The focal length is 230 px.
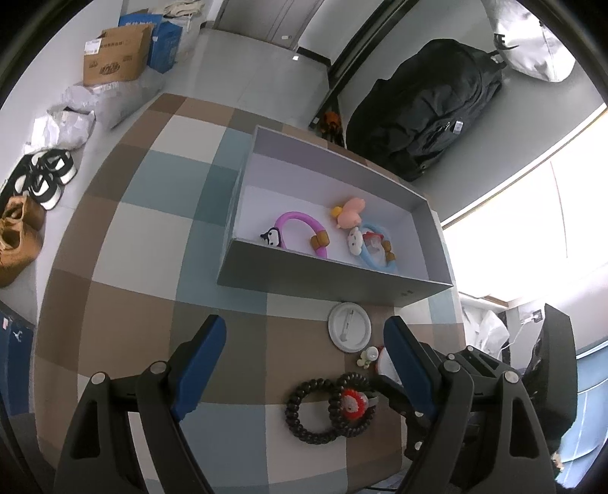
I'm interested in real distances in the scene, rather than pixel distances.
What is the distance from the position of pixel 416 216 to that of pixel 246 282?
0.184 meters

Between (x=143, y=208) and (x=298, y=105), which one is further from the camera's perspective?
(x=298, y=105)

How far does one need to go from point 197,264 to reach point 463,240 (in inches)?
23.67

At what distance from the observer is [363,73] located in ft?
2.987

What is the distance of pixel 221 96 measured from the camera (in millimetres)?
874

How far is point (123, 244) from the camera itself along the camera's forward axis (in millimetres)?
127

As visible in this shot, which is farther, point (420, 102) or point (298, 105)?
point (298, 105)

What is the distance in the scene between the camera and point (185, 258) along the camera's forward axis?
0.147 meters

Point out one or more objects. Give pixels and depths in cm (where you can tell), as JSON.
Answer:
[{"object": "blue ring", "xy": [374, 249]}, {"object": "white badge", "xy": [349, 328], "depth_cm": 18.3}, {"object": "purple ring", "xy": [300, 232]}, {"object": "small flower stud", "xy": [367, 356], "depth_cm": 17.1}, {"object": "grey box", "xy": [326, 279], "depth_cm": 14.4}, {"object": "black backpack", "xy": [425, 110], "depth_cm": 35.3}]

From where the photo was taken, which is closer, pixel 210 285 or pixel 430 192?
pixel 210 285

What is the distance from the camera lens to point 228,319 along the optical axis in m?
0.146

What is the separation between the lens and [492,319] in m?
1.025

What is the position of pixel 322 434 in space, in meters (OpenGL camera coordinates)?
(0.013, -0.122, -0.131)

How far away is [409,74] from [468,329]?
122.7 centimetres

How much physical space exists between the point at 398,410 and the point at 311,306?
110 mm

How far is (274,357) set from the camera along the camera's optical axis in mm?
149

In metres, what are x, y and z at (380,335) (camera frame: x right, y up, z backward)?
(0.069, -0.069, -0.196)

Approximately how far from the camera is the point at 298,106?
1100 millimetres
